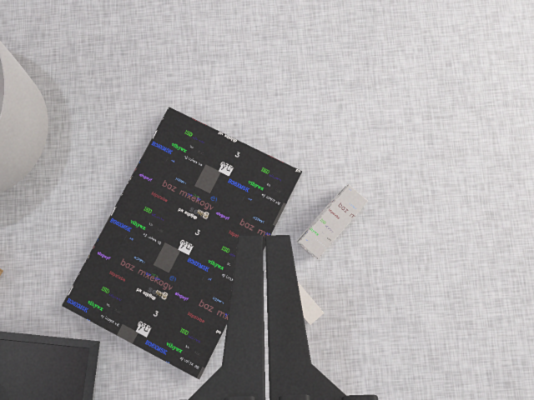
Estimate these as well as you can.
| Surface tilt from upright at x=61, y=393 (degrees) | 90° |
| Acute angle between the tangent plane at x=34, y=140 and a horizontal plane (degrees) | 74° |
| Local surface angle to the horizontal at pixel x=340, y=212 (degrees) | 0° |
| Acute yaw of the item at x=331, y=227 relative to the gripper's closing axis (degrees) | 47° |
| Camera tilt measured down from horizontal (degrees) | 84° |
